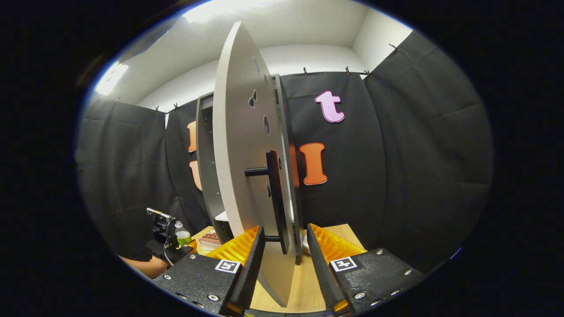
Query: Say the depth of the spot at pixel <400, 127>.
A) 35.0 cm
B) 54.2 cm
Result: B)
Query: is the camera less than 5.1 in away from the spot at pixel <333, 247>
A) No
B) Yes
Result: B)
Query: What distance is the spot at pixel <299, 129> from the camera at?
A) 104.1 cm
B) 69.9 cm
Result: B)
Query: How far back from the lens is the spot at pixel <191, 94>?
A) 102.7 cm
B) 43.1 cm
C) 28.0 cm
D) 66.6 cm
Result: A)
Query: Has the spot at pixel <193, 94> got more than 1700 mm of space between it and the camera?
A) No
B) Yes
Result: A)
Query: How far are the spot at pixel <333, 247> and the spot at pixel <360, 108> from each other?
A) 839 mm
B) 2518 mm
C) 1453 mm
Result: A)
